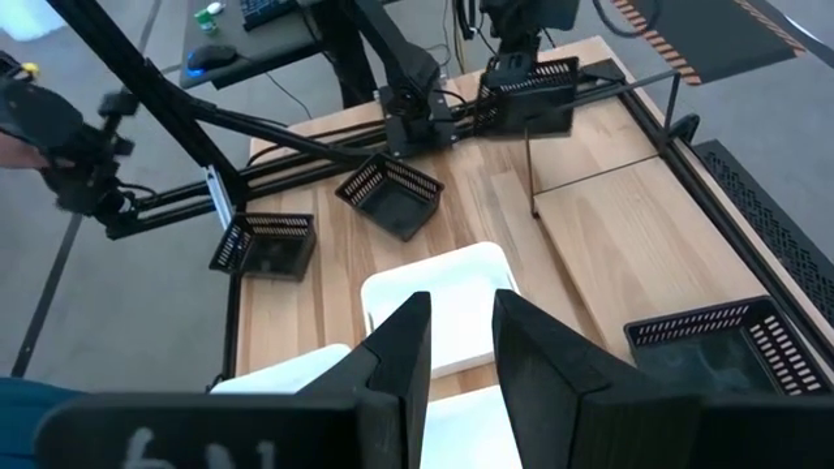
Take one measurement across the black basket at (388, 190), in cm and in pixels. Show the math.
Real size: about 11.5 cm
Edge pixels: (372, 221), (409, 166)
Apparent size = sqrt((409 - 372)^2 + (221 - 166)^2) = 66 px
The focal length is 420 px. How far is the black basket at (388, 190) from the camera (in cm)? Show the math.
Distance from the camera = focal length * real size / apparent size = 420 * 11.5 / 66 = 73.2 cm
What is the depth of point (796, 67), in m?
1.815
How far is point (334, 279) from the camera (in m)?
0.684
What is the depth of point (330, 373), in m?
0.063
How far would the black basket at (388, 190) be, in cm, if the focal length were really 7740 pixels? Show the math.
Distance from the camera = focal length * real size / apparent size = 7740 * 11.5 / 66 = 1348.6 cm
